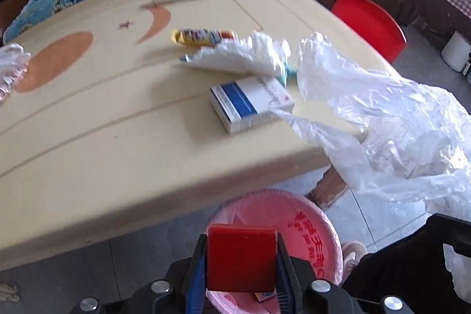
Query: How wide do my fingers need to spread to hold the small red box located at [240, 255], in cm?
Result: approximately 3 centimeters
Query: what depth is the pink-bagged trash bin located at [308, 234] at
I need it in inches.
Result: approximately 20 inches
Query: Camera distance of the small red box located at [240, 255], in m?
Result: approximately 0.10 meters
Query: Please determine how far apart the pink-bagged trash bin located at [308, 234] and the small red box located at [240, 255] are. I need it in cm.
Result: approximately 43 centimeters
